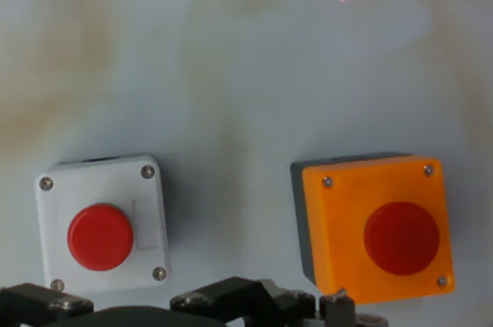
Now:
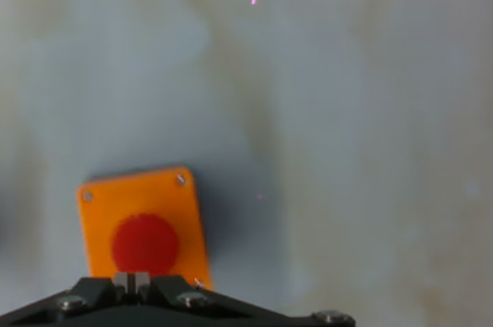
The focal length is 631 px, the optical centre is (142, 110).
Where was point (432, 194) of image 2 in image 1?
out of view
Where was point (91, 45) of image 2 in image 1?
[302, 25]
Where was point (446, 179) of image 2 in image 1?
out of view
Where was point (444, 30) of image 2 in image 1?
out of view
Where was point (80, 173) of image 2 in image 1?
[284, 159]
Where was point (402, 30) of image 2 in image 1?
out of view
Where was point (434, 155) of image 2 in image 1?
out of view
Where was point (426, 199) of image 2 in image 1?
out of view
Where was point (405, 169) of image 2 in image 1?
out of view
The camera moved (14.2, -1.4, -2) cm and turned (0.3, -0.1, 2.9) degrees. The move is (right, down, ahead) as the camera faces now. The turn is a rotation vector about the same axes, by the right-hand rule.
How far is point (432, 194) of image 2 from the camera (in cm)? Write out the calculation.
Same point in image 1: out of view, so can't triangulate
Estimated depth ~ 44.7 cm
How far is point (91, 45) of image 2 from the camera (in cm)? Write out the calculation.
Same point in image 1: (302, 25)
Lens distortion: small
Corrected for the turn = (302, 25) rotated by (-0.3, 0.1, -2.9) degrees = (299, 20)
Shift in x = 299 - 91 = 208 px
Pixels from centre = 299 - 142 = 157 px
Depth = (focal length * move right - pixels from centre * move ahead) / shift = (631 * 14.2 - 157 * (-2)) / 208 = (8960.2 - (-314)) / 208 = 9274.2 / 208 = 44.6 cm
